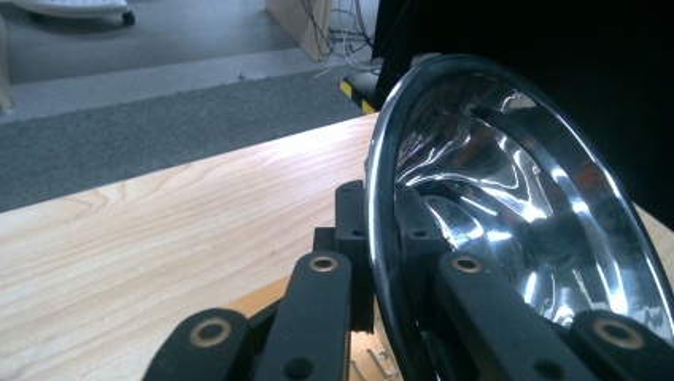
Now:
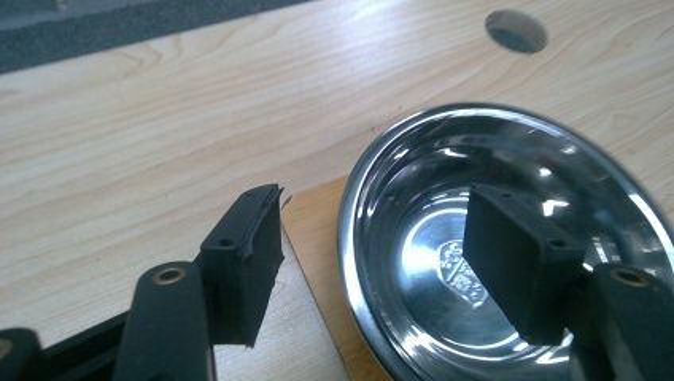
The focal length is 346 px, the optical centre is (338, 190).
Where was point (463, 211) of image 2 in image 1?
hidden
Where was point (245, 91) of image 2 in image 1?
[175, 227]
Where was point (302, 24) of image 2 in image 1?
[225, 170]
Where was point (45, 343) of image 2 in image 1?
out of view
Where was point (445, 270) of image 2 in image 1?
hidden
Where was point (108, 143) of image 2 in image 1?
[55, 277]
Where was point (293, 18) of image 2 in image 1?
[218, 165]
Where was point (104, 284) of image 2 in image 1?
out of view
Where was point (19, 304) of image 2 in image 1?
out of view
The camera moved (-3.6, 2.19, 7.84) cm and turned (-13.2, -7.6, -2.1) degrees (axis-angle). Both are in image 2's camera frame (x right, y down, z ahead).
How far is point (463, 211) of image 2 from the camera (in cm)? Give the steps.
In image 1: hidden, so can't triangulate
Depth ≈ 18.1 cm
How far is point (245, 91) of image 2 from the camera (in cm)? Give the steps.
In image 1: (175, 227)
Lens distortion: small
Without the rotation = (175, 227) rotated by (13.2, 7.6, 2.1) degrees = (228, 142)
Parallax in y = 142 − 91 = 51 px
Pixels from centre = 142 − 190 = -48 px
Depth = (focal length × move down − pixels from centre × move ahead) / parallax = (346 × 2.19 − (-48) × 7.84) / 51 = (757.74 − (-376.32)) / 51 = 1134.06 / 51 = 22.2 cm
